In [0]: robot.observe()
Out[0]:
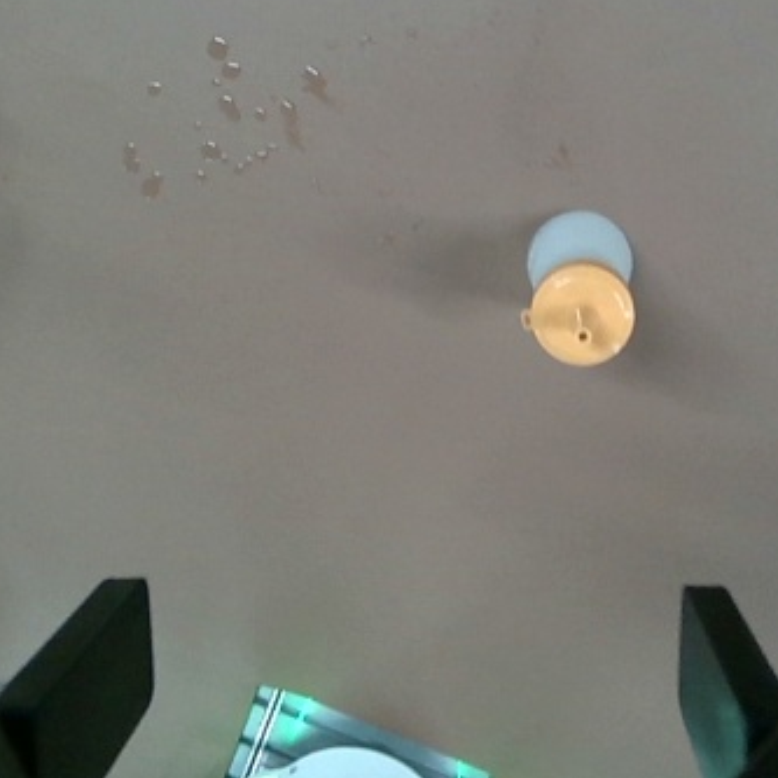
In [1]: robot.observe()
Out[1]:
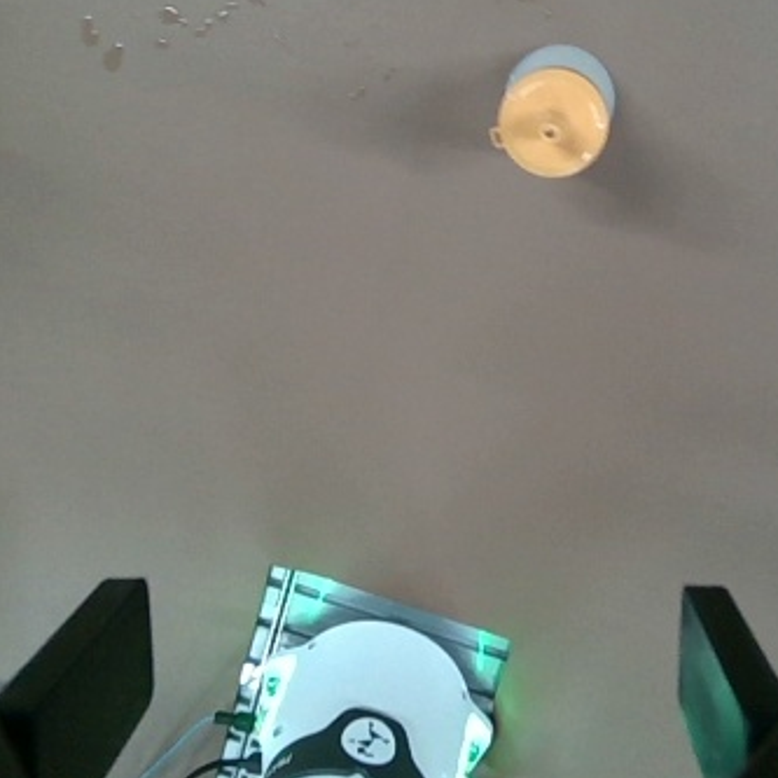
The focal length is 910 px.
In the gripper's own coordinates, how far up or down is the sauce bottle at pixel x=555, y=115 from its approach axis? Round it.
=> 10 cm up
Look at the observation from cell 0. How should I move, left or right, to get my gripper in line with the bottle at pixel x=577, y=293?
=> right
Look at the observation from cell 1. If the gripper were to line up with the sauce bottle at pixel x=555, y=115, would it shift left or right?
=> right
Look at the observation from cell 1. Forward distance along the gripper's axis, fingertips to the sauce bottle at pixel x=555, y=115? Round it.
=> ~28 cm
